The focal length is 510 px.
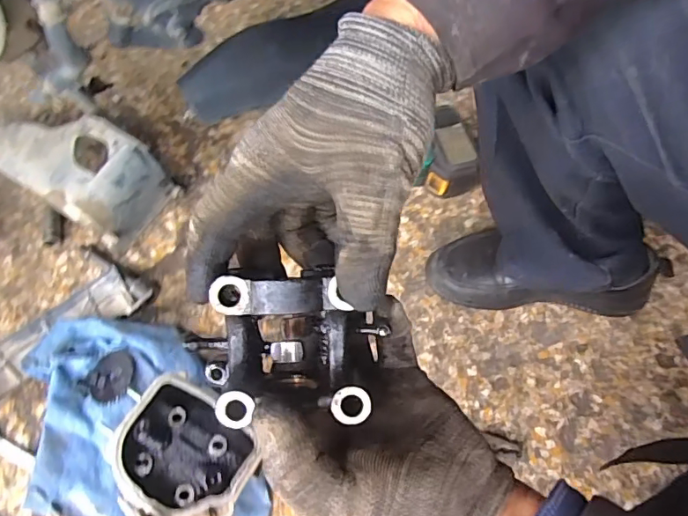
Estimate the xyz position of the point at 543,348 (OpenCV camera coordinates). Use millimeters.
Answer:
(243, 111, 643)

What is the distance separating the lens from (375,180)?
203mm

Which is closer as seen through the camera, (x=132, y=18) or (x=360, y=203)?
(x=360, y=203)

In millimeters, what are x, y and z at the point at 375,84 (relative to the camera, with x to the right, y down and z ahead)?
(12, -68, 203)

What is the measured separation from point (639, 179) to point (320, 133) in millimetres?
267

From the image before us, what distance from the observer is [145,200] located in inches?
25.91

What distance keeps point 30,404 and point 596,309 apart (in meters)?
0.687

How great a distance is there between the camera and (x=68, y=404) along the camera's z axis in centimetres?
56.0

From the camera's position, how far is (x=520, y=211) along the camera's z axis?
0.508 metres

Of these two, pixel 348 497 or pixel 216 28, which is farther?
pixel 216 28

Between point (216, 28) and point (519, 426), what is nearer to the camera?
point (519, 426)

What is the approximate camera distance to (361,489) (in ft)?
0.692

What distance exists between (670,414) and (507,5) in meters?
0.579

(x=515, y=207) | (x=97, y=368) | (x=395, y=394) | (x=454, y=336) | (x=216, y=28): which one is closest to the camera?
(x=395, y=394)

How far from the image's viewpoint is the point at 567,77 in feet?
1.050

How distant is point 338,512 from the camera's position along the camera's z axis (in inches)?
8.07

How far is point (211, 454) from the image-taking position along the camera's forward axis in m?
0.507

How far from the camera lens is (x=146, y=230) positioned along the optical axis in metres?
0.683

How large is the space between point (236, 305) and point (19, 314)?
531 mm

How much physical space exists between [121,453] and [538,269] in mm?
470

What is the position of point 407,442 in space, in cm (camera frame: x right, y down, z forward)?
(2.9, 8.4, 23.5)

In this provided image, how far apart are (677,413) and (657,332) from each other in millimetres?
99

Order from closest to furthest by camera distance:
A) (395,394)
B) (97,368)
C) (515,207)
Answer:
(395,394)
(515,207)
(97,368)
